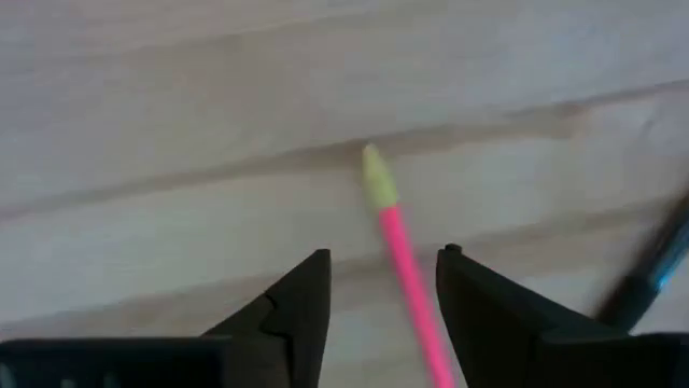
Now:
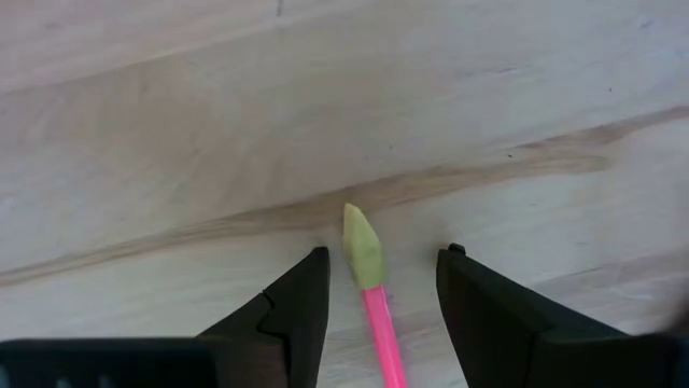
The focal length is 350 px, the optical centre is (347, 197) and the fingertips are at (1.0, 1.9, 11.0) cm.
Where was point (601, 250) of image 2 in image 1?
[565, 204]
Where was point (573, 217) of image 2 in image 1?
[542, 175]
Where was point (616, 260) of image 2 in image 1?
[577, 212]
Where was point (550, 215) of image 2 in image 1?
[525, 171]
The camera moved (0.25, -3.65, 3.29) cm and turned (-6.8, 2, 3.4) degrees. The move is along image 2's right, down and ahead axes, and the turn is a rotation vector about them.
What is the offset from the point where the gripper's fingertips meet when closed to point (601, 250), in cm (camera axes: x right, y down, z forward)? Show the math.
In image 1: (565, 204)
Lens distortion: small
Without the rotation = (565, 204) rotated by (6.8, -2, -3.4) degrees = (549, 150)
Disparity in y = 150 - 250 = -100 px
Pixels from centre = 150 - 197 = -47 px
Depth = (focal length · move down - pixels from centre · move ahead) / disparity = (350 · (-3.65) - (-47) · 3.29) / (-100) = (-1277.5 - (-154.63)) / (-100) = -1122.87 / (-100) = 11.2 cm
Right of the camera = (x - centre x) · depth / focal length = (601 - 347) · 11.2 / 350 = 8.1 cm
Down from the camera = (y - centre y) · depth / focal length = (250 - 197) · 11.2 / 350 = 1.7 cm
Offset = (right, down, depth) - fingertips = (8.1, 1.7, 11.2) - (1.0, 1.9, 11.0) = (7.1, -0.2, 0.2) cm
Between the fingers? no
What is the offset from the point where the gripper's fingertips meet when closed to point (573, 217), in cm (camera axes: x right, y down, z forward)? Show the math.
In image 1: (542, 175)
Lens distortion: small
Without the rotation = (542, 175) rotated by (6.8, -2, -3.4) degrees = (526, 122)
Disparity in y = 122 - 217 = -95 px
Pixels from centre = 122 - 197 = -75 px
Depth = (focal length · move down - pixels from centre · move ahead) / disparity = (350 · (-3.65) - (-75) · 3.29) / (-95) = (-1277.5 - (-246.75)) / (-95) = -1030.75 / (-95) = 10.8 cm
Right of the camera = (x - centre x) · depth / focal length = (573 - 347) · 10.8 / 350 = 7.0 cm
Down from the camera = (y - centre y) · depth / focal length = (217 - 197) · 10.8 / 350 = 0.6 cm
Offset = (right, down, depth) - fingertips = (7.0, 0.6, 10.8) - (1.0, 1.9, 11.0) = (6.0, -1.3, -0.2) cm
Between the fingers? no
